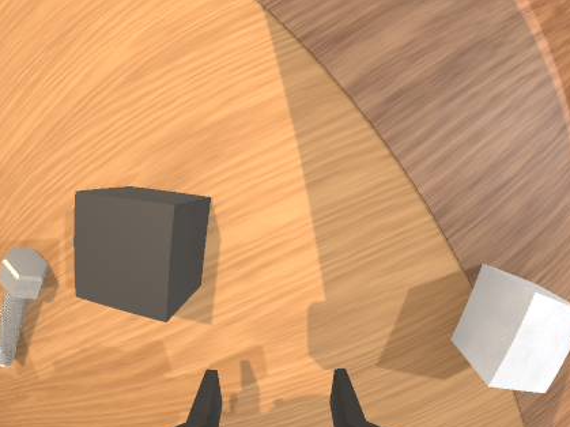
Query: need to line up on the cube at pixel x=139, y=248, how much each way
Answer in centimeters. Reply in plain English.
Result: Adjust 4.2 cm left and 4.9 cm up.
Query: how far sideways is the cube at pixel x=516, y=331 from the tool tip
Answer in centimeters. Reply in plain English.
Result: I'd say 8.4 cm right.
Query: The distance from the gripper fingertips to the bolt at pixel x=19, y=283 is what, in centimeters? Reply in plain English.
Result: It measures 13.0 cm.
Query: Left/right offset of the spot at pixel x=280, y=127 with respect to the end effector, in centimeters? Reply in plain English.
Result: It's 0.2 cm right.
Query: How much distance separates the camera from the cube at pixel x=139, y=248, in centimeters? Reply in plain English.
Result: Estimated at 9.0 cm.
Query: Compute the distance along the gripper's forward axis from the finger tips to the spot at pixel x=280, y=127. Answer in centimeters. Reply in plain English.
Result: About 4.7 cm.
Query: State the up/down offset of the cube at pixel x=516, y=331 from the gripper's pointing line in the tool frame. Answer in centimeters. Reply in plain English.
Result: About 2.5 cm up.
